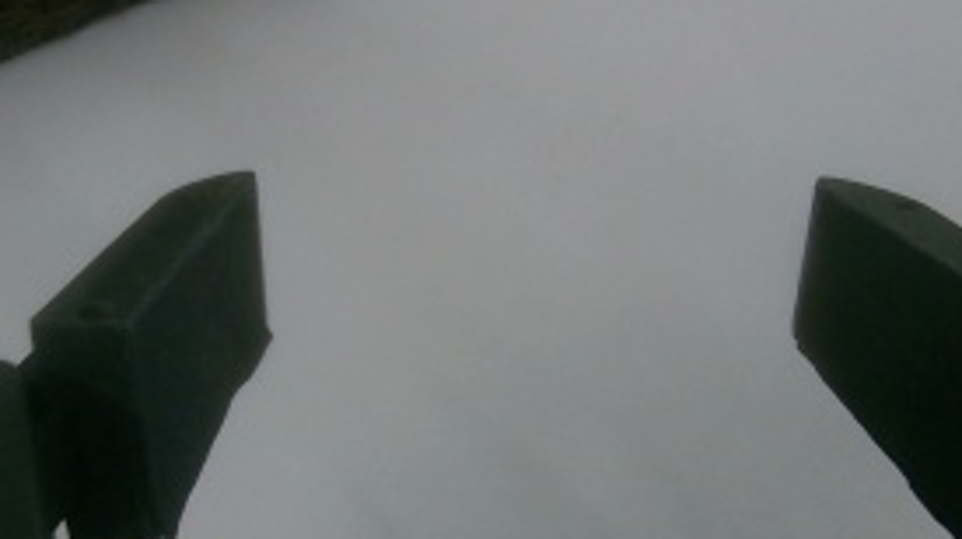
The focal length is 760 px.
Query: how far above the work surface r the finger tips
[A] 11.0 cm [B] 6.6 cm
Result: A
